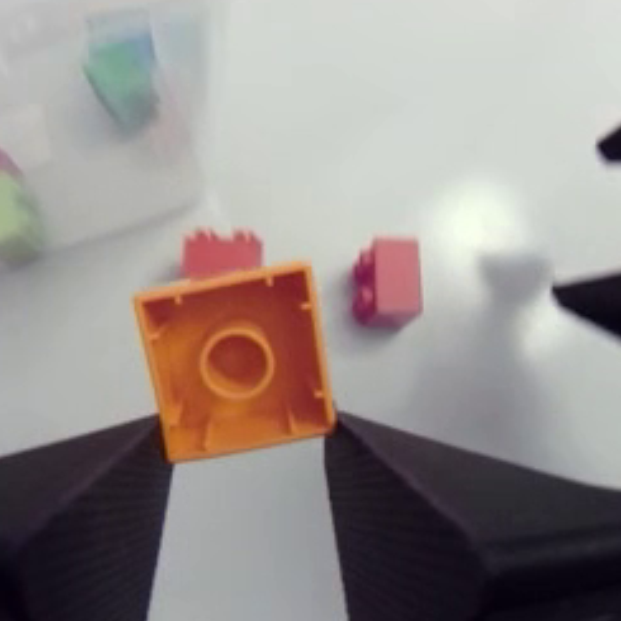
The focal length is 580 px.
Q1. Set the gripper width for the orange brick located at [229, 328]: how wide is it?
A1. 0.032 metres.

